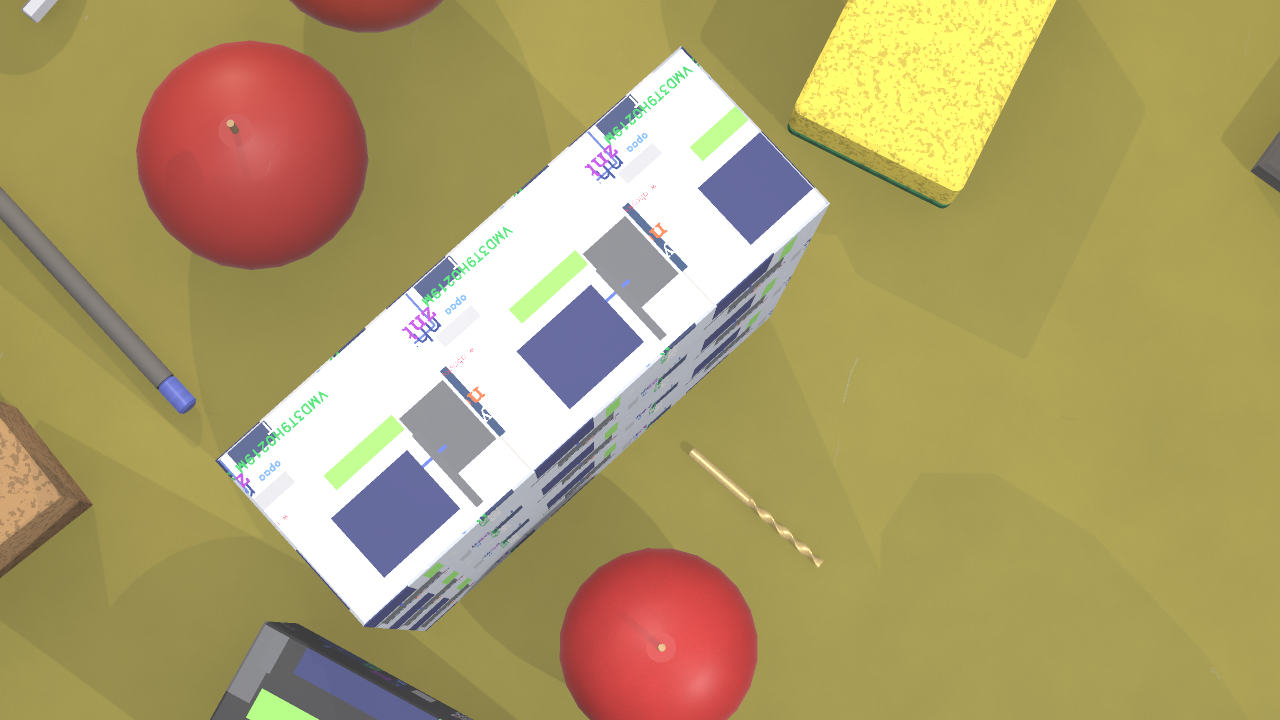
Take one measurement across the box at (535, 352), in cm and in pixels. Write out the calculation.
True size ≈ 17.2 cm
Endpoints: (305, 559), (771, 141)
Apparent size = √((771 - 305)² + (559 - 141)²) = 626 px
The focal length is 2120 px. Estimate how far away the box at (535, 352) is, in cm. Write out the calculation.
Distance from the camera = focal length · true size / apparent size = 2120 · 17.2 / 626 = 58.2 cm
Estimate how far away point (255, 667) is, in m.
0.70
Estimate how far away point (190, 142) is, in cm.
72.6
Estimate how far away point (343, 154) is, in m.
0.74
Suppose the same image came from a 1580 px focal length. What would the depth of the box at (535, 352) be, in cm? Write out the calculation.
Distance from the camera = focal length · true size / apparent size = 1580 · 17.2 / 626 = 43.4 cm
